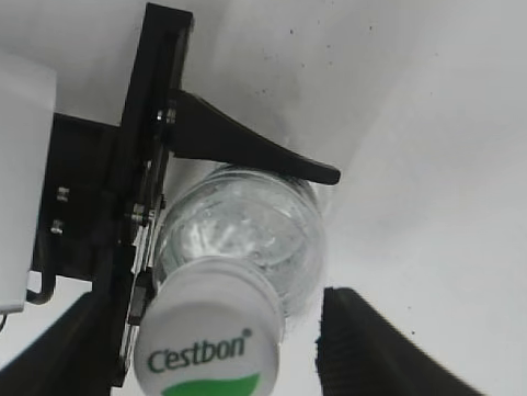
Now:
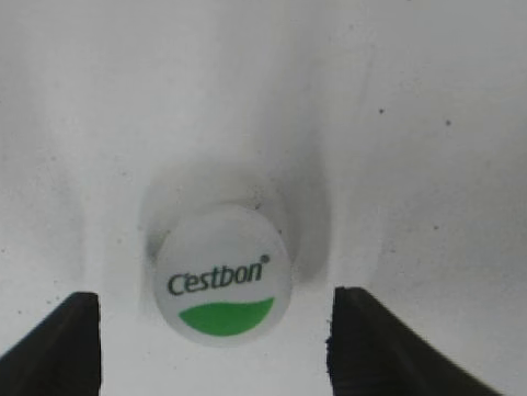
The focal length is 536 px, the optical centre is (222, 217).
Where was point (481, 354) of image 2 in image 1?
out of view
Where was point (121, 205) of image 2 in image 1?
out of view
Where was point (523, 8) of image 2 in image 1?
out of view
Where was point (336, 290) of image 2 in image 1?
on the gripper
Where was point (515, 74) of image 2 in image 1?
out of view
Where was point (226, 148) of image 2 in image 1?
out of view
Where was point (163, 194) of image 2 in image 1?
out of view
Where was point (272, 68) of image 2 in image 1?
out of view
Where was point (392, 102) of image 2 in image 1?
out of view
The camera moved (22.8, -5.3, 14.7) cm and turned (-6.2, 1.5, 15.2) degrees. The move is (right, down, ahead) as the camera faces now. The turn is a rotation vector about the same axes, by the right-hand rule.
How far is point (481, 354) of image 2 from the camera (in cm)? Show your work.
Same point in image 1: out of view, so can't triangulate
Depth by eye ≈ 13.2 cm
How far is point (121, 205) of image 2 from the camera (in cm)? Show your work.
Same point in image 1: out of view, so can't triangulate
Depth by eye ≈ 12.0 cm
